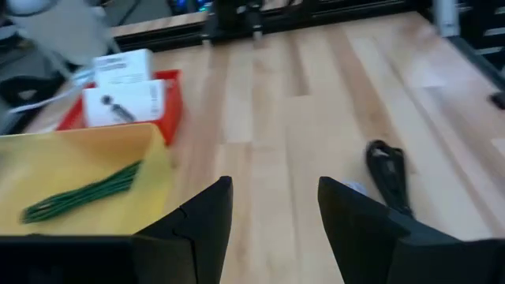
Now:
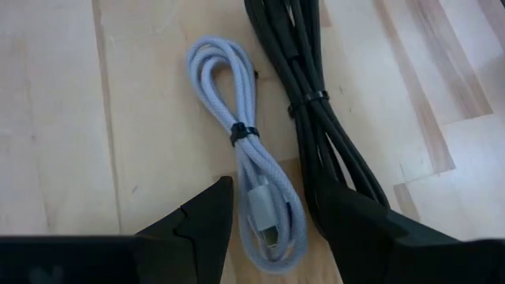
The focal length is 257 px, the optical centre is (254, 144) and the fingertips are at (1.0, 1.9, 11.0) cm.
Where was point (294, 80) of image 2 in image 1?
[393, 199]
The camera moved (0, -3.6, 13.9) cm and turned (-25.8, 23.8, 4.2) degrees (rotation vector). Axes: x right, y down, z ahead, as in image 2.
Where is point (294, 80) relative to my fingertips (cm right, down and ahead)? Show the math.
Match in image 1: (393, 199)
Lens distortion: small
Corrected for the turn = (393, 199) rotated by (25.8, -23.8, -4.2) degrees = (273, 74)
Disparity in x = 273 − 294 = -21 px
Pixels from centre = 273 − 254 = 19 px
Depth = (focal length × move right − pixels from centre × move ahead) / disparity = (257 × 0 − 19 × 13.9) / (-21) = (0 − 264.1) / (-21) = -264.1 / (-21) = 12.6 cm
Right of the camera = (x − centre x) × depth / focal length = (294 − 254) × 12.6 / 257 = 2.0 cm
Down from the camera = (y − centre y) × depth / focal length = (80 − 144) × 12.6 / 257 = -3.1 cm
Offset = (right, down, depth) − fingertips = (2.0, -3.1, 12.6) − (1.0, 1.9, 11.0) = (1.0, -5.0, 1.6) cm
Between the fingers? no
